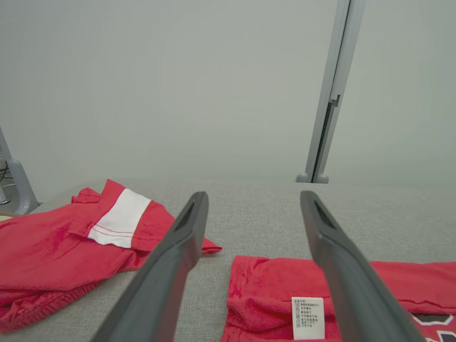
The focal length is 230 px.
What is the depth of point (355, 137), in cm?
75.9
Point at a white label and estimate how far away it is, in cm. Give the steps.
Location: (307, 305)
Opposite edges: (292, 318), (324, 317)
Span in the image = √((324 − 292)² + (318 − 317)²) = 32 px
Actual span ≈ 2.6 cm
Distance = focal length × actual span ÷ span in the image = 230 × 2.6 ÷ 32 = 18.7 cm
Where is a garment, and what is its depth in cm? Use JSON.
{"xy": [33, 262], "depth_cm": 20.5}
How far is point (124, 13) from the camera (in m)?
0.56
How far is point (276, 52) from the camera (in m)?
0.63
